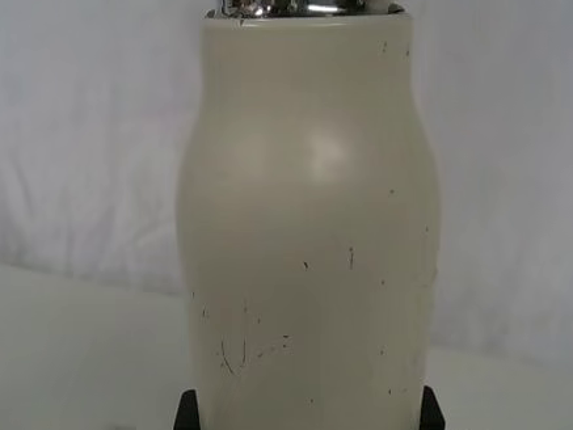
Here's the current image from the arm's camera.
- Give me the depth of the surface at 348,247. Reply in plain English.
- Measured from the camera, the surface at 348,247 is 11.1 cm away.
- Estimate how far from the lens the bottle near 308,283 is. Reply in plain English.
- The distance from the camera to the bottle near 308,283 comes out to 11.3 cm.
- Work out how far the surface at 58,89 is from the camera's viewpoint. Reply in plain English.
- Measured from the camera, the surface at 58,89 is 52.3 cm away.
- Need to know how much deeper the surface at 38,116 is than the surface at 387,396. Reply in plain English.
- Along the viewing axis, the surface at 38,116 lies beyond the surface at 387,396 by 40.8 cm.
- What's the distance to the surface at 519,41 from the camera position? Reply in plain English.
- The surface at 519,41 appears at a camera distance of 38.5 cm.
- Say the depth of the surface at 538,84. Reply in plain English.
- Along the camera's viewing axis, the surface at 538,84 is 39.0 cm out.
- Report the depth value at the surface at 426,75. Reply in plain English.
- The surface at 426,75 sits 41.0 cm from the camera.
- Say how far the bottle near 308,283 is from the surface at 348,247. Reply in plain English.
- Straight-line distance, the bottle near 308,283 to the surface at 348,247: 1.2 cm.
